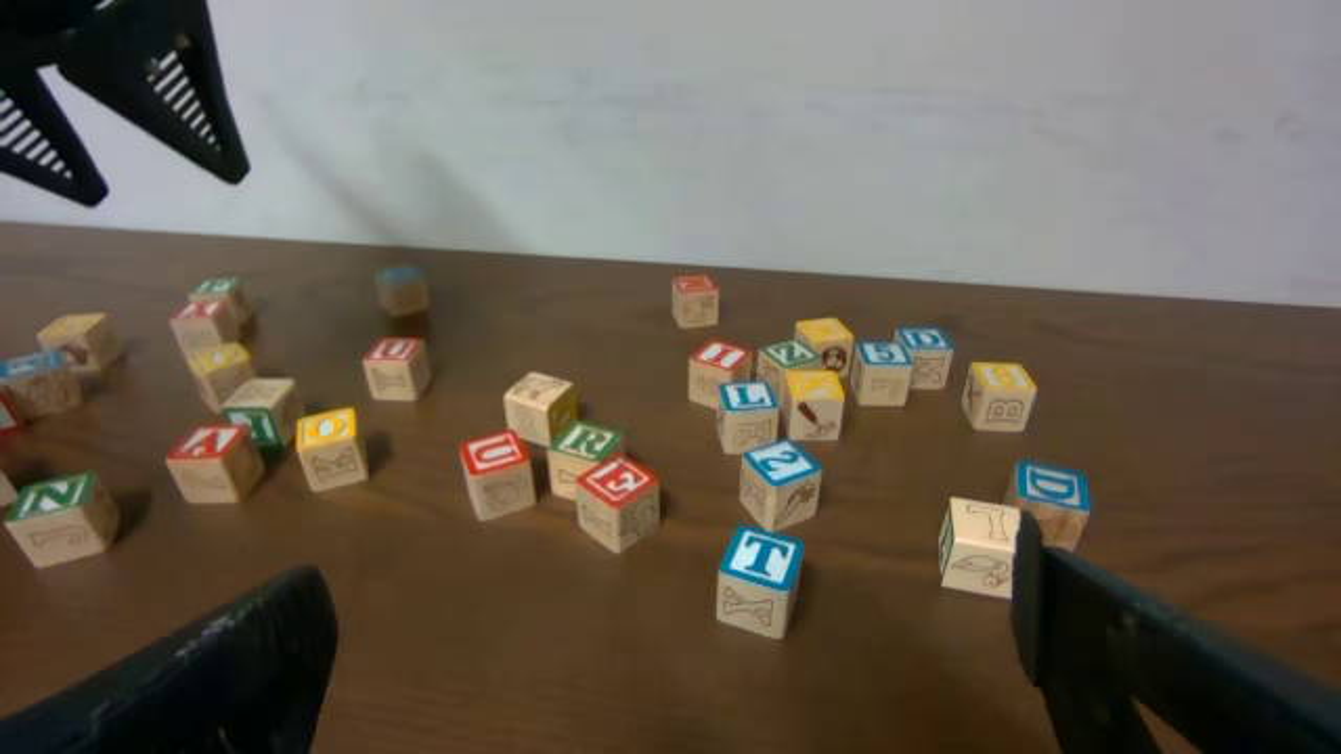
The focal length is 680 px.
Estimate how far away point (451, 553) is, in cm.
32.7
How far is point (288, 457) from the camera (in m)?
0.390
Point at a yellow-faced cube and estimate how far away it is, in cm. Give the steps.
Position in the image: (998, 386)
Edges: (999, 363), (999, 430)
Apparent size = 430 - 363 = 67 px
Real size ~ 4.0 cm
Depth = focal length * real size / apparent size = 680 * 4.0 / 67 = 40.6 cm
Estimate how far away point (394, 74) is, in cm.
58.9
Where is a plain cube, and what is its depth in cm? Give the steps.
Position in the image: (979, 524)
Edges: (972, 592), (982, 502)
Apparent size = sqrt((982 - 972)**2 + (592 - 502)**2) = 91 px
Real size ~ 4.0 cm
Depth = focal length * real size / apparent size = 680 * 4.0 / 91 = 29.9 cm
